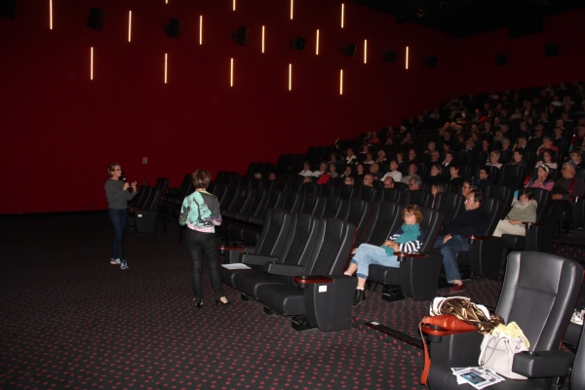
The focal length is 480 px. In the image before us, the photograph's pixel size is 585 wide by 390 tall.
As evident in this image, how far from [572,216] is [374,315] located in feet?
11.3

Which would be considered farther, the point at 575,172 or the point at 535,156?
the point at 535,156

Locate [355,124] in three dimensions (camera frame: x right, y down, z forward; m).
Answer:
(1.78, -2.00, 13.55)

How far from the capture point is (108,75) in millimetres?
9945

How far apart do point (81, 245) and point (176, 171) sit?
431cm

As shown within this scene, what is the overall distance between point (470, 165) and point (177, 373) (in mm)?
6603

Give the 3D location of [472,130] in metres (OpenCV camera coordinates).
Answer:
(3.70, -1.33, 9.83)

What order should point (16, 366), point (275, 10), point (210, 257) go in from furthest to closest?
point (275, 10), point (210, 257), point (16, 366)

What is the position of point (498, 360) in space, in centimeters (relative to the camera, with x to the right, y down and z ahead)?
(96, 77, 222)

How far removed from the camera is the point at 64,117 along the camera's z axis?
379 inches

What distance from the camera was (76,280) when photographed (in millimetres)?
4832

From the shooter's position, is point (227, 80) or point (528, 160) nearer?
point (528, 160)

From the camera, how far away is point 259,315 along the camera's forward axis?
3.85 meters

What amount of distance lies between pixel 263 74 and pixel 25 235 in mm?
6610

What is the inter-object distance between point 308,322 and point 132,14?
8812 millimetres

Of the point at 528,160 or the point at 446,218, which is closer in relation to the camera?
the point at 446,218

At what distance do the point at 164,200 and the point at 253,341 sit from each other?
5.47 meters

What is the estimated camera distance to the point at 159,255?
610cm

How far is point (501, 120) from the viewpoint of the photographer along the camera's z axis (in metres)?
10.4

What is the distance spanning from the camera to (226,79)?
11.3 m

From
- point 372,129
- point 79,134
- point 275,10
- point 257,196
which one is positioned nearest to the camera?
point 257,196

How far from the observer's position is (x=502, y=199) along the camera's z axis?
548 centimetres

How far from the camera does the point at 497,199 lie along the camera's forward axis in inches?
199
